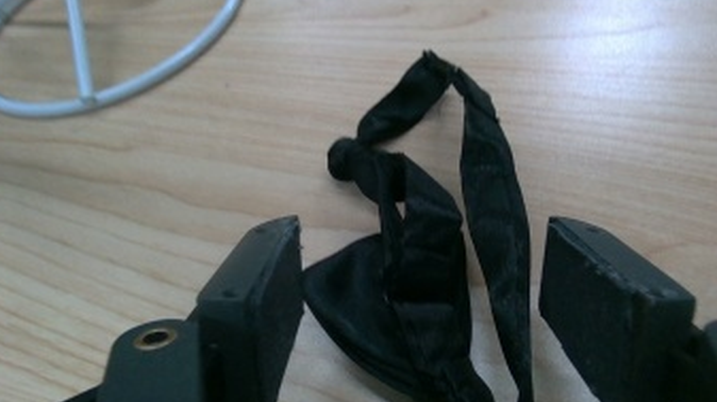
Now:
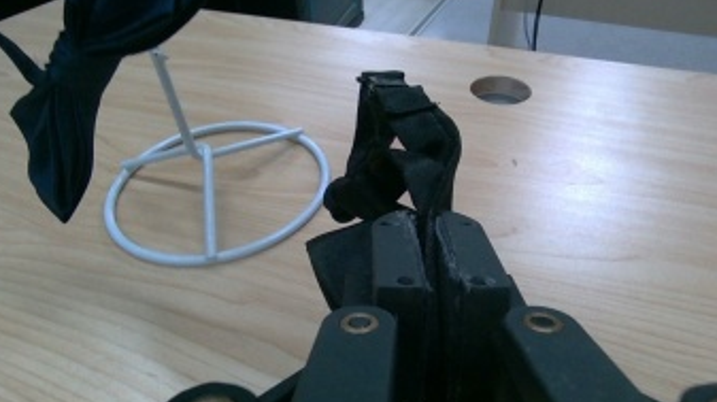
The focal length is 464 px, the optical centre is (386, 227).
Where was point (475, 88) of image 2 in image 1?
out of view
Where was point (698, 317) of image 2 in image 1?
out of view
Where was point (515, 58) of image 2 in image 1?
out of view
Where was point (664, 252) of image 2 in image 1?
[701, 10]
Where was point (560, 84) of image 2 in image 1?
out of view
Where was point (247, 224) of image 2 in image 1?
[139, 57]
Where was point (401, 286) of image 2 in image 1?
on the gripper
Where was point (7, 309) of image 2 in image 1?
out of view
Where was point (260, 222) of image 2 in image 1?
[155, 52]
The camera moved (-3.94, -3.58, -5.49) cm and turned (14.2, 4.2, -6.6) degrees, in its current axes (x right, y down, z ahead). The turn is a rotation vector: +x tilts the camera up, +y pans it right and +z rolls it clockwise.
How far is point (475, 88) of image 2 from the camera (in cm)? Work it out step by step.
Same point in image 1: out of view, so can't triangulate
Estimated depth ~ 39.5 cm
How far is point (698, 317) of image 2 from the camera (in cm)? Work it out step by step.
Same point in image 1: out of view, so can't triangulate
Estimated depth ~ 21.8 cm
